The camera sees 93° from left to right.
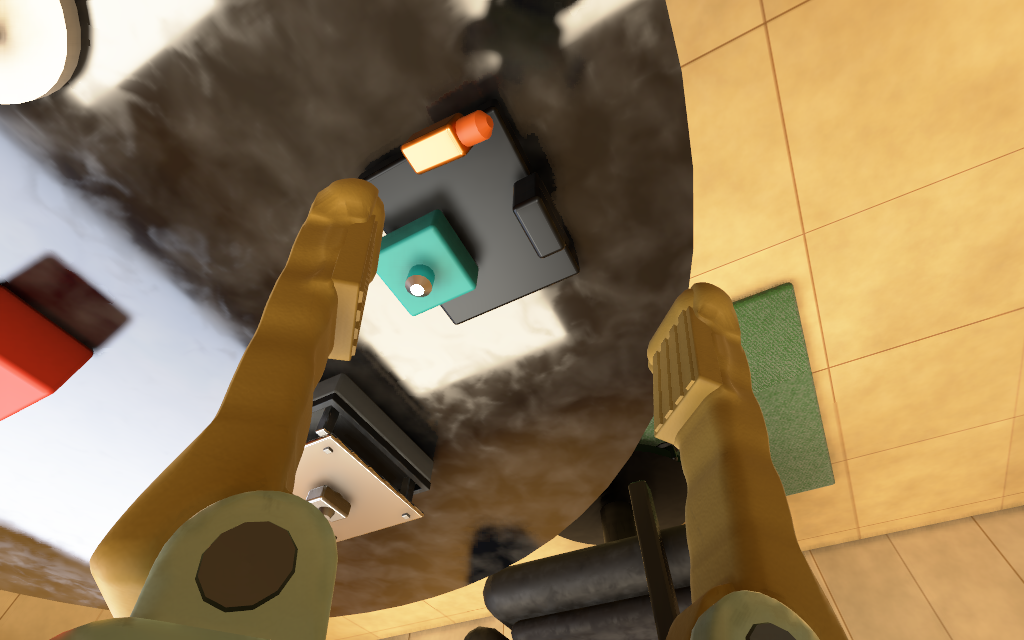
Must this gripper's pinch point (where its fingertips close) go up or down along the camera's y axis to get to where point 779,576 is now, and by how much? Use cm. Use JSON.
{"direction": "down", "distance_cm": 5.0}

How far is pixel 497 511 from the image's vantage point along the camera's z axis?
0.539 metres

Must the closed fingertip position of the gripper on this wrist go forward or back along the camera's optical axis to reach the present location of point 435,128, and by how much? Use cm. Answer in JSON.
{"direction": "forward", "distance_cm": 10.7}

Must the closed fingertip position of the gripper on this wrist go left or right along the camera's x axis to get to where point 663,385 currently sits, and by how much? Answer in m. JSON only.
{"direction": "right", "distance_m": 0.034}

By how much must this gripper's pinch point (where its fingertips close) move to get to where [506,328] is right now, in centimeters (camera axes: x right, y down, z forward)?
(-0.9, 1.8, 24.5)

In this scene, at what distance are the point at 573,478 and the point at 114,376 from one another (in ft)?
1.418

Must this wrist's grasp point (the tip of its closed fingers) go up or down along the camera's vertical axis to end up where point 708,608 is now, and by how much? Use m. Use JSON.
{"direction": "down", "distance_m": 0.053}

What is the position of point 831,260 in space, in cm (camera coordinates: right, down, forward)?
(80.9, -15.1, 122.5)

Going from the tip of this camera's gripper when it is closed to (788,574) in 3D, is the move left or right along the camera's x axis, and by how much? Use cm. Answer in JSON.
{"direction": "right", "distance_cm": 3.8}

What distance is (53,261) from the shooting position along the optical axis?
0.350 m

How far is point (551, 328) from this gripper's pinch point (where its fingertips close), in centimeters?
24.7

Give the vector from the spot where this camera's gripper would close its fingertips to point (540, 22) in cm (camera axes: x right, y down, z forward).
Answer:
(1.1, -14.6, 12.0)

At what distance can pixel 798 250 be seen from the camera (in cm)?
120.9

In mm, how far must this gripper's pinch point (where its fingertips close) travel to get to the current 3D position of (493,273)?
191

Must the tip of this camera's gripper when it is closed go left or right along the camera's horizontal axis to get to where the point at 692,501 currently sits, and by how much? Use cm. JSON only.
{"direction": "right", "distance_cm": 3.2}

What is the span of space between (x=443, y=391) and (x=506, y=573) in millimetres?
1139

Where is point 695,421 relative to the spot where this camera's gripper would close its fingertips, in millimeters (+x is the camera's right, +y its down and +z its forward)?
(37, 34, -27)

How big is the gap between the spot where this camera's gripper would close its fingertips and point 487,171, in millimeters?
166

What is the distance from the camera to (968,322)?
52.58 inches

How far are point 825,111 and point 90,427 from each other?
1308 mm
